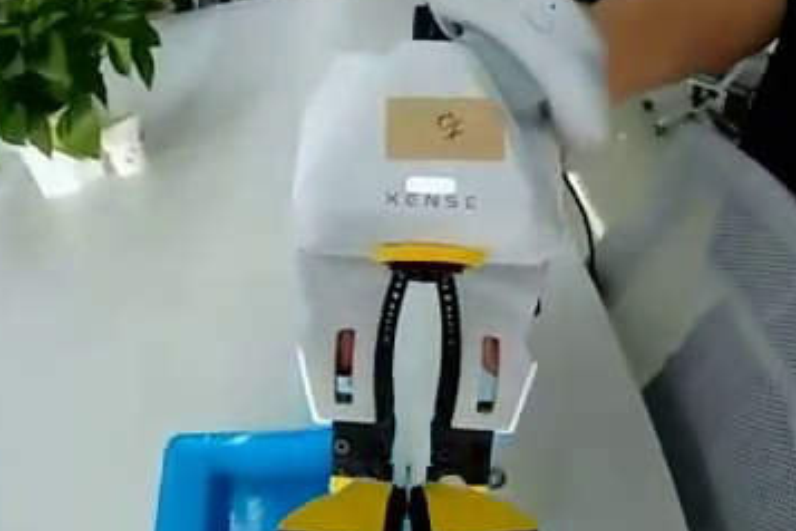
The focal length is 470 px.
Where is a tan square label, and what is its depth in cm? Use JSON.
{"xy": [462, 130], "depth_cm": 9.8}
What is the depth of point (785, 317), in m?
0.237
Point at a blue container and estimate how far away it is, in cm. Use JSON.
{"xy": [228, 483], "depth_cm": 26.7}
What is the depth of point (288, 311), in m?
0.377
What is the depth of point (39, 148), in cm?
41.0
